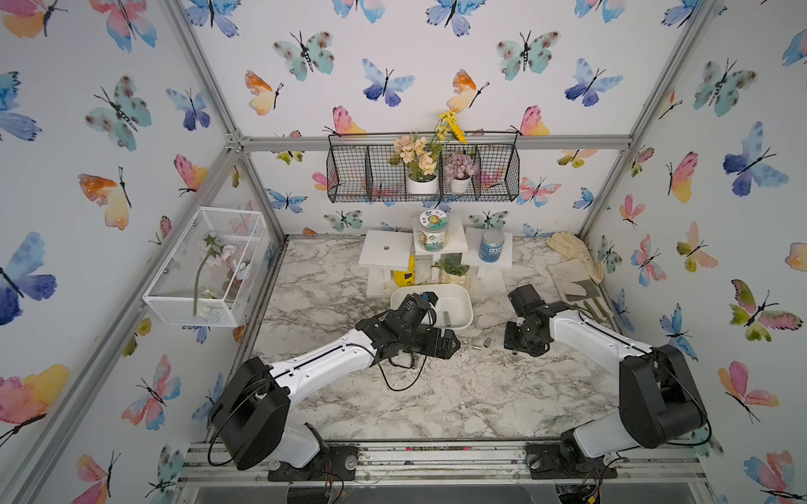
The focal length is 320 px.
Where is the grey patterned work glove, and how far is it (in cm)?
(572, 278), 110.7 cm
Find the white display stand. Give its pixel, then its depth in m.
(389, 258), 0.964 m
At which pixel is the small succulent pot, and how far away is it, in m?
(450, 273), 1.000 m
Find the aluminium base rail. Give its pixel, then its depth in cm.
(507, 458), 76.7 cm
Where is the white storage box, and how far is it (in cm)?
(454, 305), 104.4 cm
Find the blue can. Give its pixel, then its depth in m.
(492, 240), 0.899 m
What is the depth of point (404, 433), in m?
0.80
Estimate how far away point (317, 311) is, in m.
1.03
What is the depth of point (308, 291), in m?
1.08
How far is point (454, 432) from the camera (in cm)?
80.3
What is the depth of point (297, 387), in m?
0.45
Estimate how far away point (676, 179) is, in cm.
81.5
